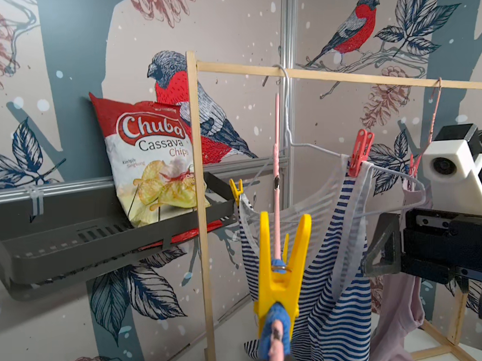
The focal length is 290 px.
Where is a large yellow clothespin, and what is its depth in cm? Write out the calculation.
Position in the image: (276, 294)
Edges: (258, 273), (302, 276)
Apparent size = sqrt((302 - 258)^2 + (276 - 273)^2) = 44 px
Real size ≈ 1.7 cm
Depth = focal length * real size / apparent size = 290 * 1.7 / 44 = 11.2 cm
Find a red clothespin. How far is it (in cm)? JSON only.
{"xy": [364, 140], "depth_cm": 40.5}
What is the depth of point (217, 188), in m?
0.662
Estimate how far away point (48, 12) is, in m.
0.439
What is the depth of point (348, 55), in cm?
84.0
